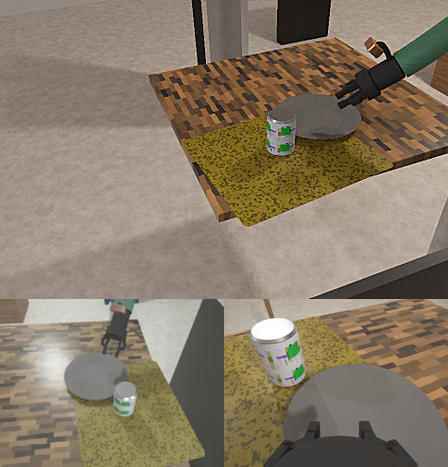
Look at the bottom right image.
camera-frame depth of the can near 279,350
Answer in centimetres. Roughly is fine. Estimated at 23 centimetres.
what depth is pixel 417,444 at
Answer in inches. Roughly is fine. Around 9 inches.
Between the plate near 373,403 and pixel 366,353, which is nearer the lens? That would be the plate near 373,403.
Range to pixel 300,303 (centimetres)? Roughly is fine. Somewhere near 246 centimetres.
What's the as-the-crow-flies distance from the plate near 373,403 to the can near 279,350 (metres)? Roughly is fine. roughly 0.18 metres
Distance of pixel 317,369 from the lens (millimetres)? Somewhere near 331 millimetres.
